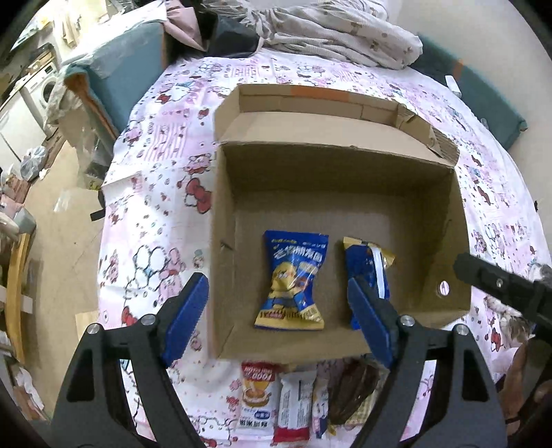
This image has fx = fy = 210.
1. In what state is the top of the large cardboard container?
Open, with a flap folded back.
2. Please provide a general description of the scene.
A large brown cardboard box rests on a light sheet with a colourful cartoon print, and two blue and yellow packages lie inside it. Several small packaged items are lined up in front of the box, and black gripper fingers extend from the lower corners of the view. Bunched fabric lies behind the box, and a cluttered floor is visible to the left.
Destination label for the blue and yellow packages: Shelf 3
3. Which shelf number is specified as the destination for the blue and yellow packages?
Shelf 3.
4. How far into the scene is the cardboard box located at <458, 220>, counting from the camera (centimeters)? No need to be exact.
19
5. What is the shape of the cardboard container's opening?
The opening of the cardboard container is roughly rectangular.
